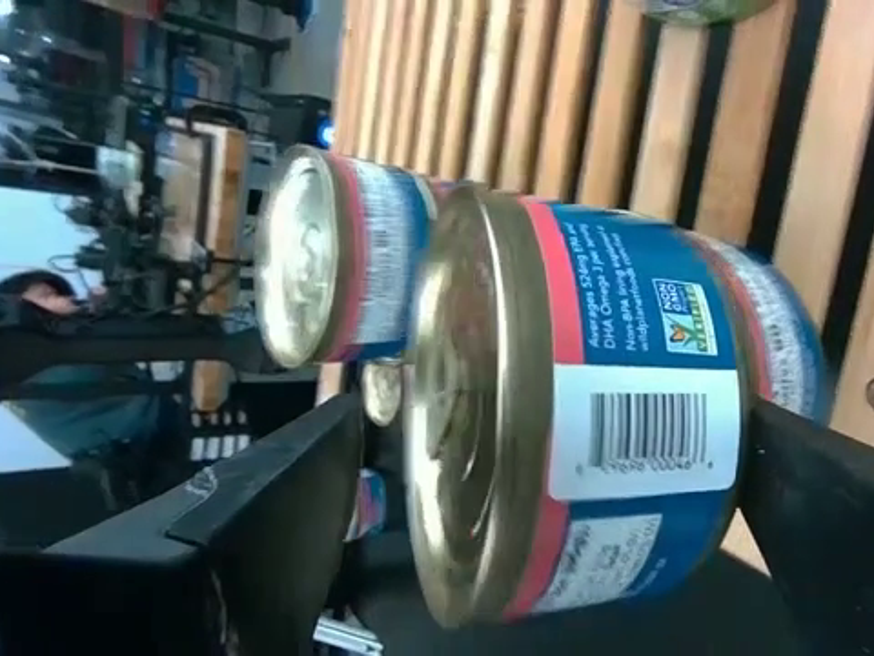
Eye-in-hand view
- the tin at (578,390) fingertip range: 2.2 cm.
